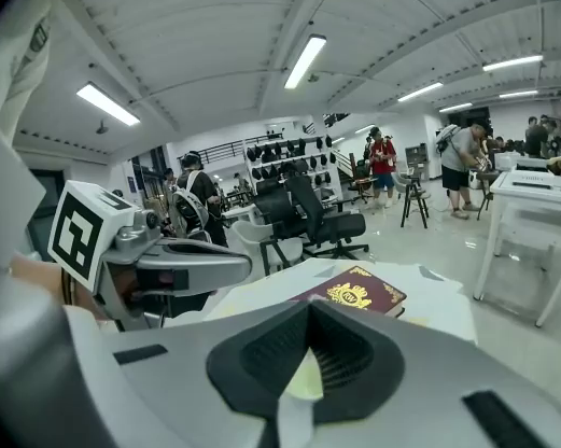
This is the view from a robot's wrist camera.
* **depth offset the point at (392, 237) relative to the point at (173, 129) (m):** -1.2
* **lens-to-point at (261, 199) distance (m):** 2.3
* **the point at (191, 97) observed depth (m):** 2.3
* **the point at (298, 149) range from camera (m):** 3.4
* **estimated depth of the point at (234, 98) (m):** 2.8
